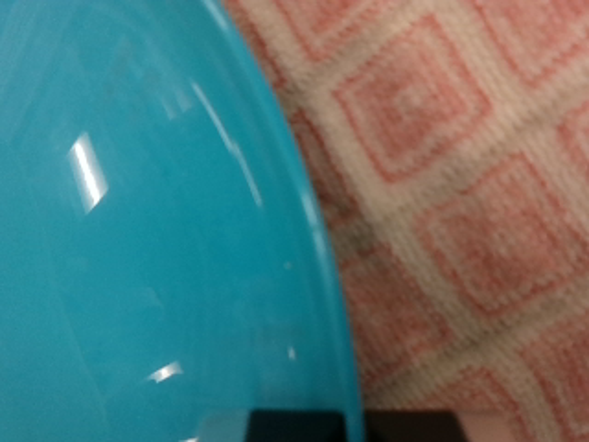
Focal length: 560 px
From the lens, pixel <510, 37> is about 0.073 metres away.
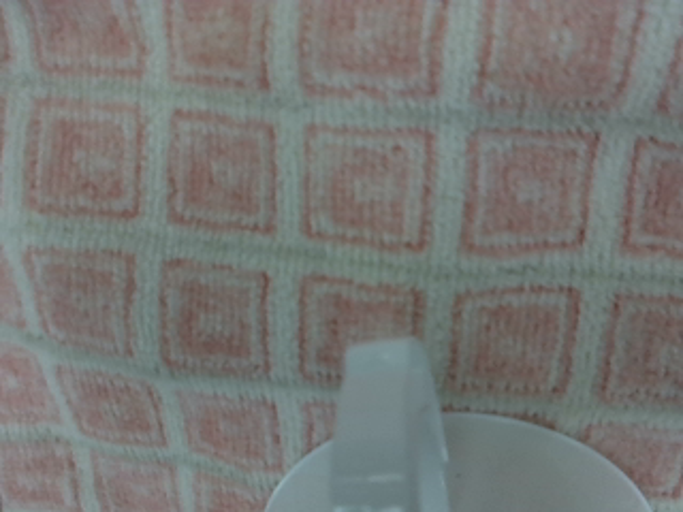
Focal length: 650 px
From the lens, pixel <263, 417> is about 0.108 metres away.
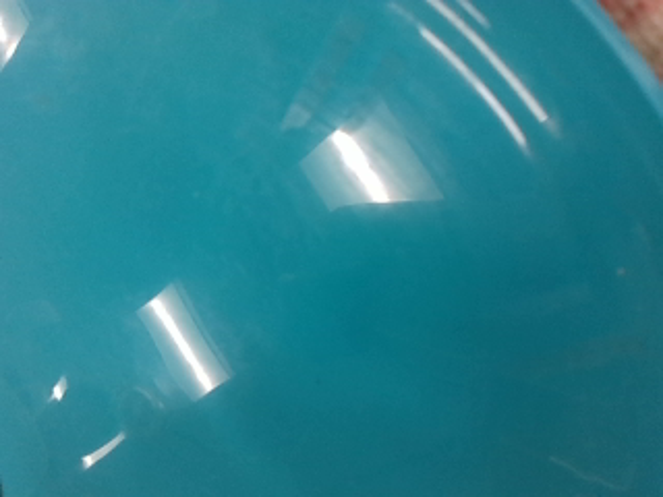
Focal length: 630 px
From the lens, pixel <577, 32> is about 0.062 metres away.
